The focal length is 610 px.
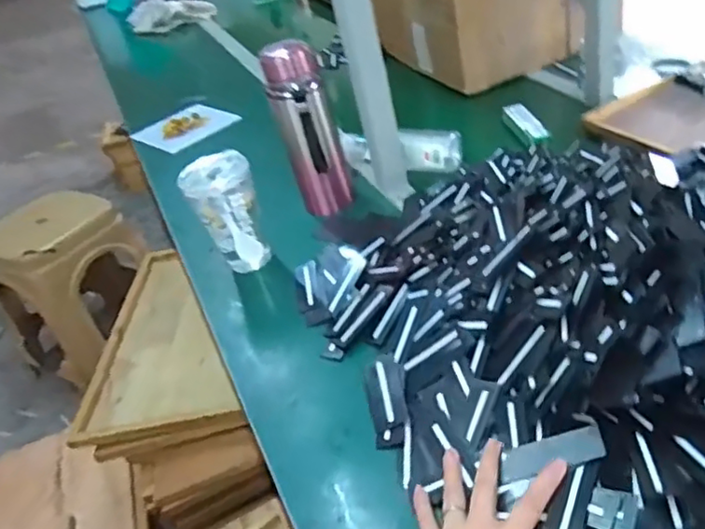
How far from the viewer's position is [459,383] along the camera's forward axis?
23.98 inches

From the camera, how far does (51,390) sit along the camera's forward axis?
1.913 meters

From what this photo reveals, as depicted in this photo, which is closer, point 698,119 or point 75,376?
point 698,119

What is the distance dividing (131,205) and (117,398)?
164.0 cm

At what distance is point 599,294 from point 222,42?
157.2cm

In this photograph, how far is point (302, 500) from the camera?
0.594 m

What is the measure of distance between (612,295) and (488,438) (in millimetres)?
180

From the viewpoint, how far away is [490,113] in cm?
119.5

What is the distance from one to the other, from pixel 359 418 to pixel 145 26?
5.265 ft

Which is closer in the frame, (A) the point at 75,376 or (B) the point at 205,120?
(B) the point at 205,120

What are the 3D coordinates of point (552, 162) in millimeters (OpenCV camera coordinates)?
(284, -144, 816)

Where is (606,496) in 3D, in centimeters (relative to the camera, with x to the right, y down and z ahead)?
(20.2, 18.6, 46.5)

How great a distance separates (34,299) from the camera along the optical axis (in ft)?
5.499

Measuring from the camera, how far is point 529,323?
1.948 ft

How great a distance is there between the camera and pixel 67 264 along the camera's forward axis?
5.451 ft

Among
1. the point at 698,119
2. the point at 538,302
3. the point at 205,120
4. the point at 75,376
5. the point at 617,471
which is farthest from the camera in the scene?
the point at 75,376

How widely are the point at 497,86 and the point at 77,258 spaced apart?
1.138 metres

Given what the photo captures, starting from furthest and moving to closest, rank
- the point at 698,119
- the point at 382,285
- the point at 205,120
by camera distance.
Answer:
the point at 205,120, the point at 698,119, the point at 382,285

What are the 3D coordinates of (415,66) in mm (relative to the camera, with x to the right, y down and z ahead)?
(138, -427, 1282)

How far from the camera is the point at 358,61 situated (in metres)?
0.843

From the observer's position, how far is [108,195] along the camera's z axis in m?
2.712

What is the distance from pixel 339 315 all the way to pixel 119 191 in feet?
7.153
